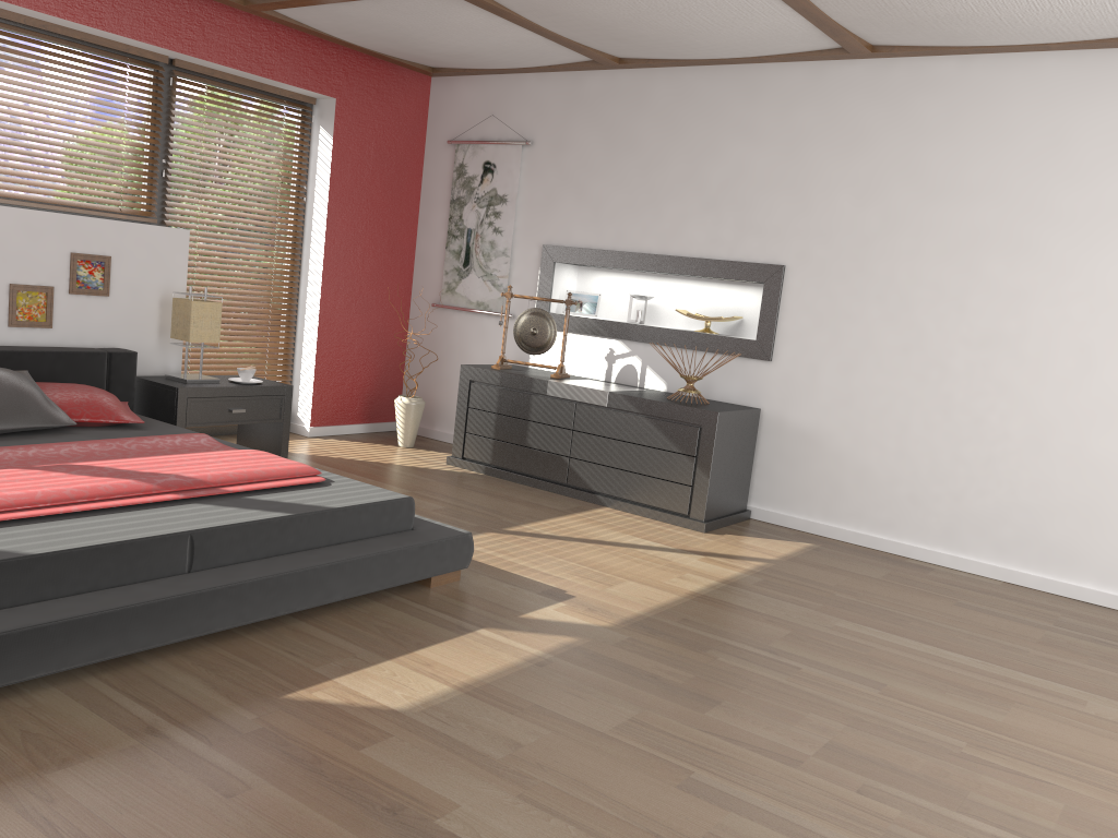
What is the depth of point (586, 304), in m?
5.986
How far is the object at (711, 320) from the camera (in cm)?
552.6
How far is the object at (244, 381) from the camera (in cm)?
523.8
